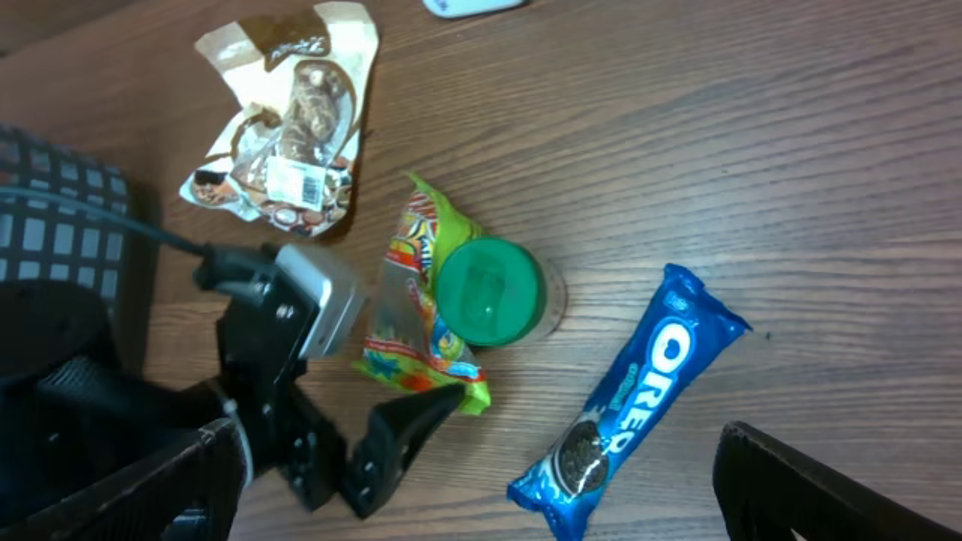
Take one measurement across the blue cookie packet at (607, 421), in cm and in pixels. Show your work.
True size ~ 17.8 cm
Edges: (536, 510), (710, 295)
Size in the image = sqrt((710 - 536)**2 + (510 - 295)**2) = 277 px
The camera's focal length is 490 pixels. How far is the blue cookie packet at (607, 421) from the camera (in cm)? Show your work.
Depth = focal length * true size / size in the image = 490 * 17.8 / 277 = 31.5 cm
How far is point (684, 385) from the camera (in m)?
0.30
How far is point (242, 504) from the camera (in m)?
0.45
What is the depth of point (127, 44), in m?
0.59
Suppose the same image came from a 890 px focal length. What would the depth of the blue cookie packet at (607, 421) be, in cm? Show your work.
Depth = focal length * true size / size in the image = 890 * 17.8 / 277 = 57.2 cm
